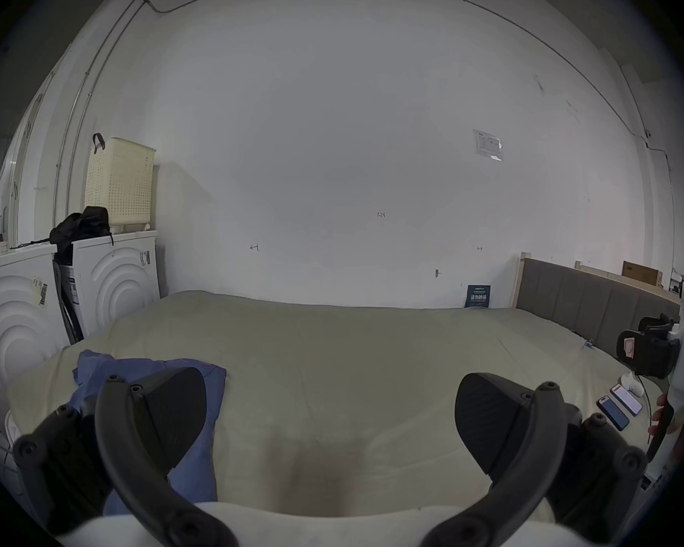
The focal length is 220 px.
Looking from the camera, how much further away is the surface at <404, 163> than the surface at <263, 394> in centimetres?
59.6 cm
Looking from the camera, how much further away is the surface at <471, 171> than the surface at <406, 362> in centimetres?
43.1 cm
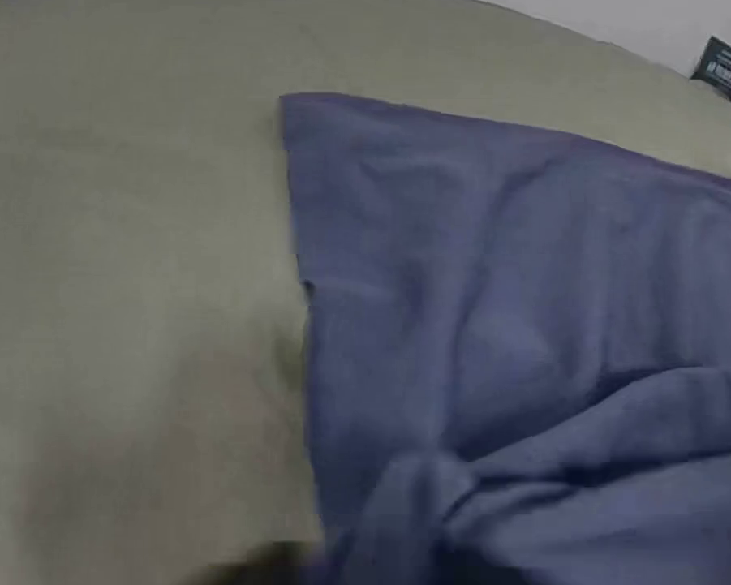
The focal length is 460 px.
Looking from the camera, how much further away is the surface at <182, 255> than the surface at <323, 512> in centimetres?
6.2 cm
